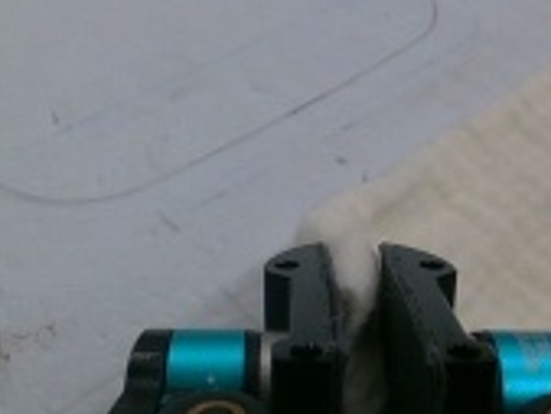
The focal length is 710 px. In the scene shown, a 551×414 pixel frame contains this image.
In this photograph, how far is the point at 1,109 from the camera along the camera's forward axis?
16.3cm

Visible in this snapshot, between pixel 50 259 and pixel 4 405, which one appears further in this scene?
pixel 50 259

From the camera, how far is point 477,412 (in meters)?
0.075

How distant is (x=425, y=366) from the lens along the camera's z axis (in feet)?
0.255

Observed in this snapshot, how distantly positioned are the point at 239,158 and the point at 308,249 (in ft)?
0.205

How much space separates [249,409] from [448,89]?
0.466 ft

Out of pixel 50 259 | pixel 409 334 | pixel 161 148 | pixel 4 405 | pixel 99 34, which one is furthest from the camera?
pixel 99 34

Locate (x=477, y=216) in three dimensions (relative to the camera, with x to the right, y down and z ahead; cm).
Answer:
(4.2, 0.2, 14.8)

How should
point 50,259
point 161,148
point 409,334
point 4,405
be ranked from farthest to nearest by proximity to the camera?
point 161,148, point 50,259, point 4,405, point 409,334

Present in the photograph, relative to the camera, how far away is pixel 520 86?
183 mm

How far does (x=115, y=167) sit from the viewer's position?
157 mm

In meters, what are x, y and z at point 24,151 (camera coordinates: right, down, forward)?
(-0.054, -0.012, 0.156)

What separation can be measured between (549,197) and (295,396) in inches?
4.05

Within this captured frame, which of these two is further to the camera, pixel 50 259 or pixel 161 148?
pixel 161 148

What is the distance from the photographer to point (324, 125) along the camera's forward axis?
0.175m

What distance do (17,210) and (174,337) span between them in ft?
0.243

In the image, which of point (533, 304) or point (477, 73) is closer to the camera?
point (533, 304)

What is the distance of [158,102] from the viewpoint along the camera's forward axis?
0.566ft

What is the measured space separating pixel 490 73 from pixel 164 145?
95 mm

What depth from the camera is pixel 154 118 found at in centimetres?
16.8

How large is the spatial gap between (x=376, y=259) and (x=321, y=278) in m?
0.019

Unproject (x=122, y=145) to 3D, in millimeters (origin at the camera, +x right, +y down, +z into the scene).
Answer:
(-34, -14, 162)

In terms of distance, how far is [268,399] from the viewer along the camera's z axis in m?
0.079
